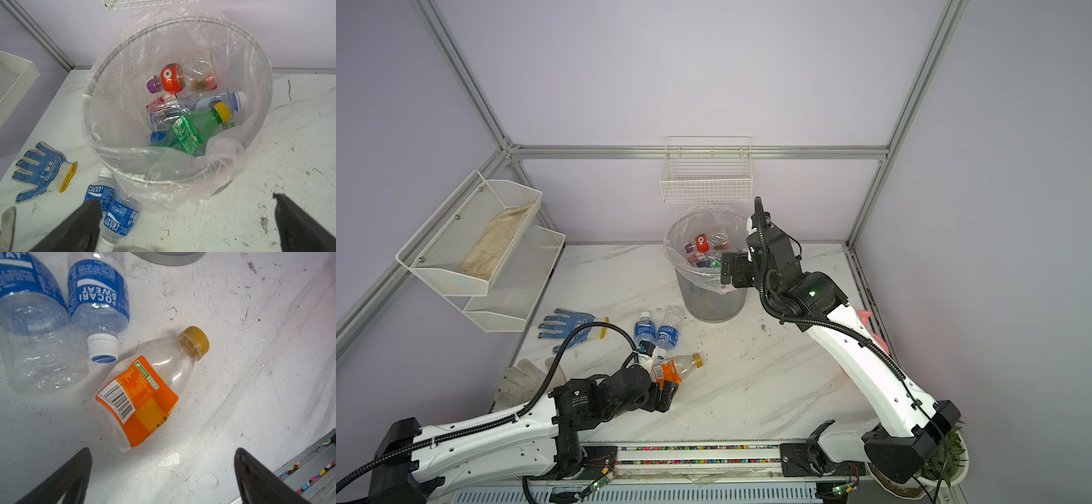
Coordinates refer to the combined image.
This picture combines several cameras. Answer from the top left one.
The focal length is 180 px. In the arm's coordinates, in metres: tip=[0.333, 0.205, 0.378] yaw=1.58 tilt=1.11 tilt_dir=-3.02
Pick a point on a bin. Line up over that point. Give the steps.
Bin: at (122, 68)
Going straight down, the gripper lands at: (222, 233)
Offset right in the image ≈ -0.132 m
Offset up in the image ≈ 0.222 m
Image right, in the arm's axes = (cos(yaw), sin(yaw)) = (cos(1.58), sin(1.58)) = (-0.009, 1.000)
Image up, in the arm's axes = (-sin(yaw), cos(yaw)) = (-1.000, -0.009)
Move = offset right × image right + offset up × image up = -0.132 × (-0.009, 1.000) + 0.222 × (-1.000, -0.009) = (-0.221, -0.134) m
Target = tip + move = (0.333, 0.205) + (-0.221, -0.134) = (0.112, 0.071) m
Length of the move = √((-0.221)² + (-0.134)²) = 0.258 m
Lined up to begin with (within 0.02 m)? 0.258 ≥ 0.02, so no
